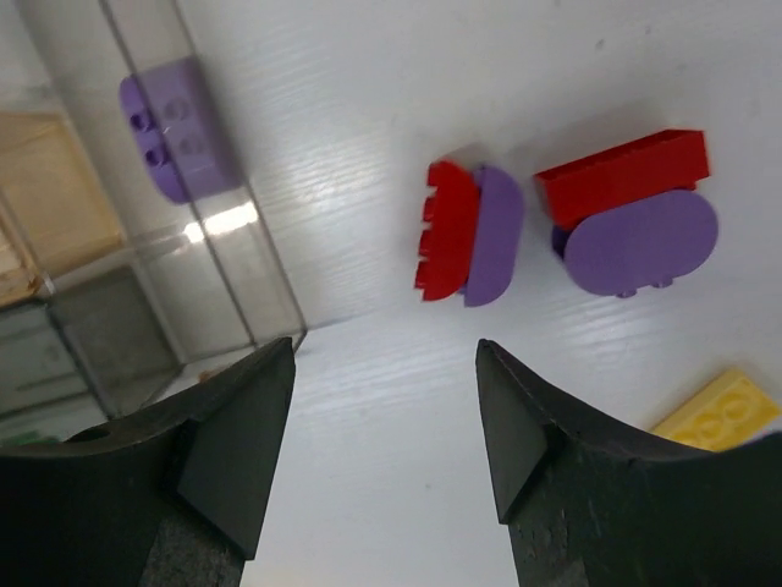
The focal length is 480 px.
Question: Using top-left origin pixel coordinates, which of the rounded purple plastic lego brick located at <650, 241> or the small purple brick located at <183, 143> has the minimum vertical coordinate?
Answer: the small purple brick

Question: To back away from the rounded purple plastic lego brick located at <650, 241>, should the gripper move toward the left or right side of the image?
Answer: left

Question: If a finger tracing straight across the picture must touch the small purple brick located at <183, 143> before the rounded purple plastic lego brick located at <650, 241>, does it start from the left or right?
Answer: left

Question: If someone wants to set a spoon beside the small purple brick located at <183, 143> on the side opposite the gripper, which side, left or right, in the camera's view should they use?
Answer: left

